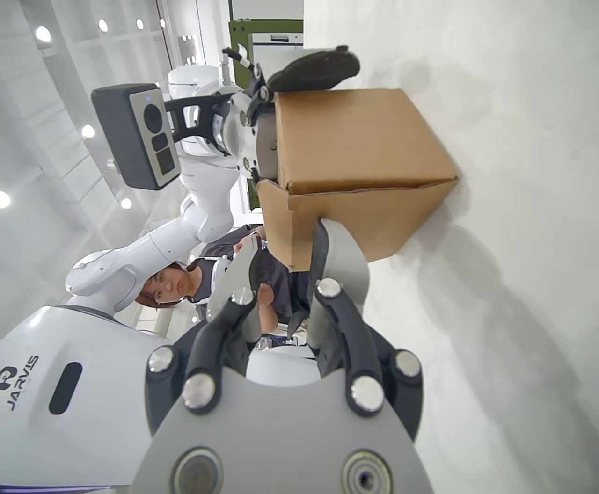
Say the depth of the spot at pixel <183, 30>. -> about 553.1 cm
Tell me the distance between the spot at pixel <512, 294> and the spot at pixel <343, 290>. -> about 6.2 cm
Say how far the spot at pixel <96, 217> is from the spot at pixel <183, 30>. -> about 532.5 cm
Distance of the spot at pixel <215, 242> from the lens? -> about 101.3 cm
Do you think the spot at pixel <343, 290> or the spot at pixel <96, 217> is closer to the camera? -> the spot at pixel <343, 290>
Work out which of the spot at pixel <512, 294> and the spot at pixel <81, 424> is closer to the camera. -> the spot at pixel <512, 294>
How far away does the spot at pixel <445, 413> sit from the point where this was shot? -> about 11.3 cm
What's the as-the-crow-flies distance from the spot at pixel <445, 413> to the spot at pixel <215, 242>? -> about 100.2 cm
